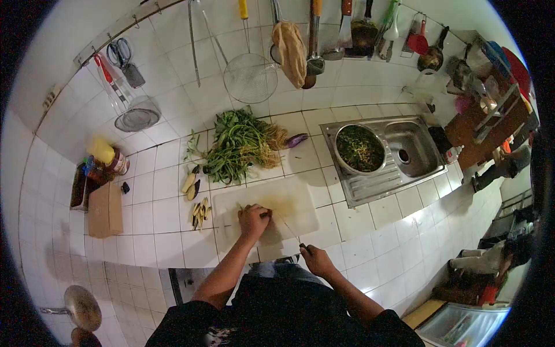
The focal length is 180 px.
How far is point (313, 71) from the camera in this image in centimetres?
57.0

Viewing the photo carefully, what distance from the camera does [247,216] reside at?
58.2cm

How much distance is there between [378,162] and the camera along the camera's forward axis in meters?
0.681

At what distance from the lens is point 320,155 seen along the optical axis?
2.397 ft

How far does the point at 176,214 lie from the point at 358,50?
972 millimetres

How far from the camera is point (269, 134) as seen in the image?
71.2 cm

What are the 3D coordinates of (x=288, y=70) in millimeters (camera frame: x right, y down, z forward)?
(45, -291, 454)

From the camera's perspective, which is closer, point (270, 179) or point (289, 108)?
point (270, 179)

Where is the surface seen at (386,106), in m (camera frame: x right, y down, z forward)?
(0.608, -0.346, 0.763)

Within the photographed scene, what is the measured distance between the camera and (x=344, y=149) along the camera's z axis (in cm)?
71.3

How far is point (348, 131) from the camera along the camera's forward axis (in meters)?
0.731

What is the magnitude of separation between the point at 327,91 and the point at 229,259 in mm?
773

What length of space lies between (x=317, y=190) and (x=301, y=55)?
48.1cm

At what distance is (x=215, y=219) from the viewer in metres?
0.649

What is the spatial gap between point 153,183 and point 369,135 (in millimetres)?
1024

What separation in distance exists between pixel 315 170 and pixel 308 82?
0.353 m

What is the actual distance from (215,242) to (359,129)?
763mm

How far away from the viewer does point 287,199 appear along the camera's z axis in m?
0.672

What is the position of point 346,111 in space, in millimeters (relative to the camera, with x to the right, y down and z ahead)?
(368, -297, 802)
